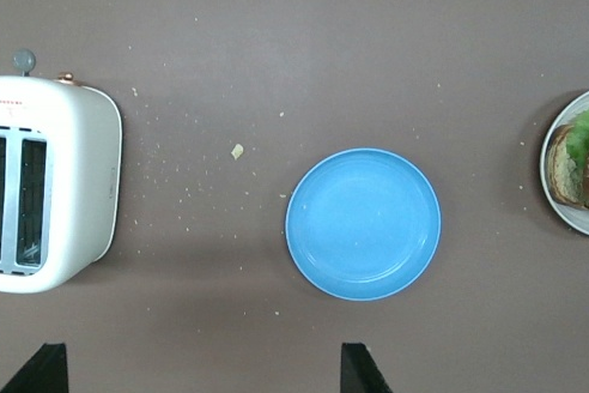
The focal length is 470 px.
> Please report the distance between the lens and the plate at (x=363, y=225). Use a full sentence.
The range from the camera to the plate at (x=363, y=225) is 0.611 meters.
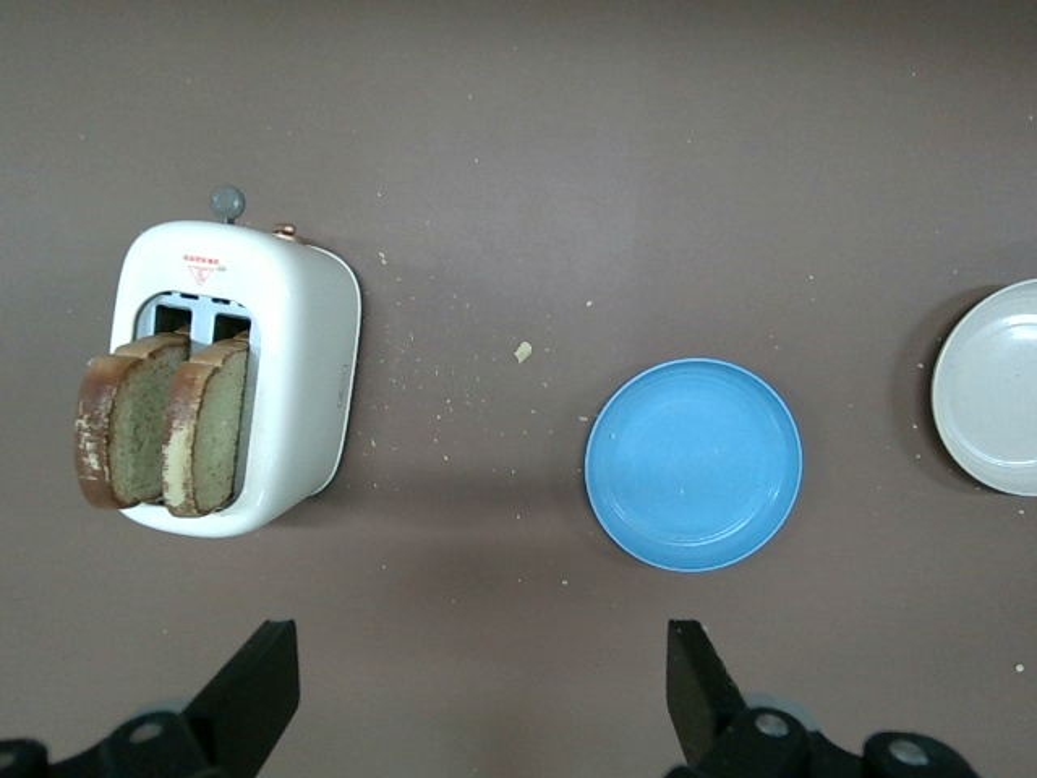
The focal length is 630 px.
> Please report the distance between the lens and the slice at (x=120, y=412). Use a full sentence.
The range from the camera to the slice at (x=120, y=412) is 0.371 meters.
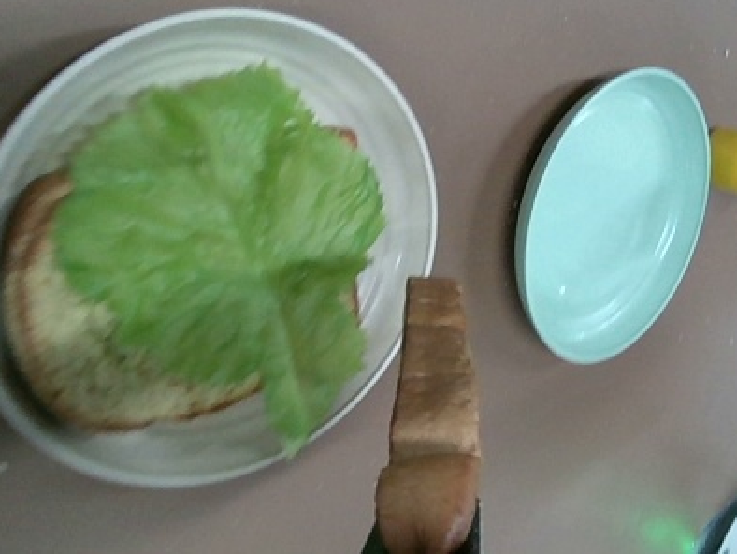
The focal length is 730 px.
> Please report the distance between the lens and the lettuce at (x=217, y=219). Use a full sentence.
The range from the camera to the lettuce at (x=217, y=219) is 0.290 meters.
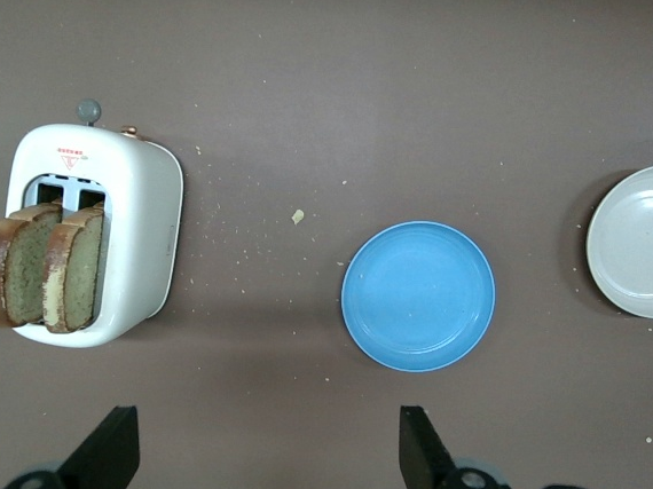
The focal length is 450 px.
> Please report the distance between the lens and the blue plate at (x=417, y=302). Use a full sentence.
The range from the camera to the blue plate at (x=417, y=302) is 0.590 meters.
